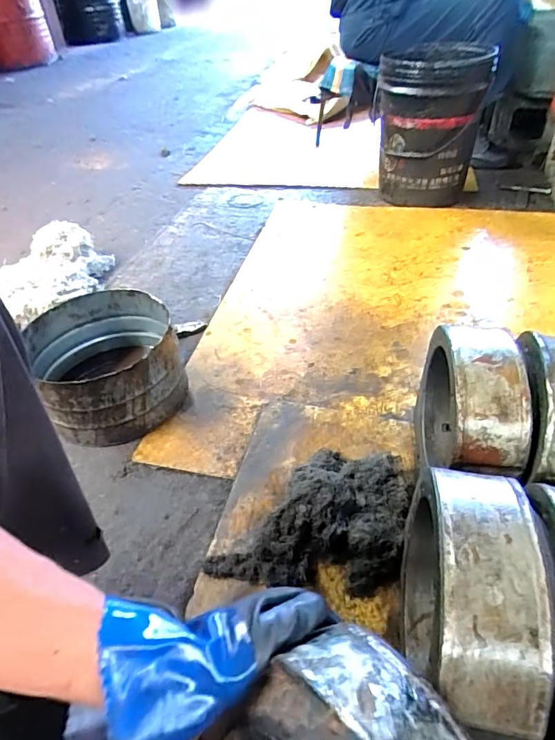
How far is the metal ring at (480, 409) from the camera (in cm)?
61.4
